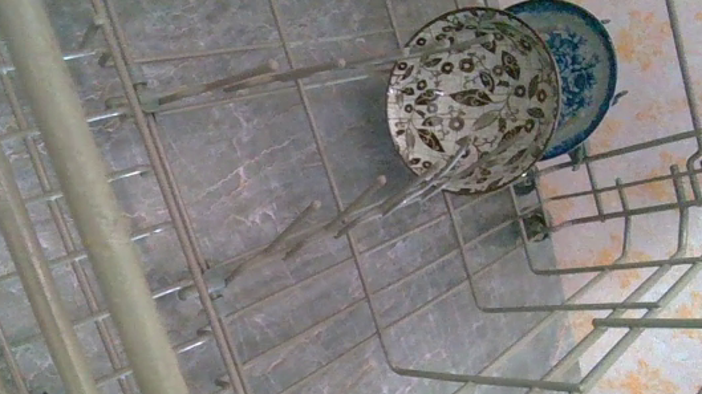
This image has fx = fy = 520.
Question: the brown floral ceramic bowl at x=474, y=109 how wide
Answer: 0.117 m

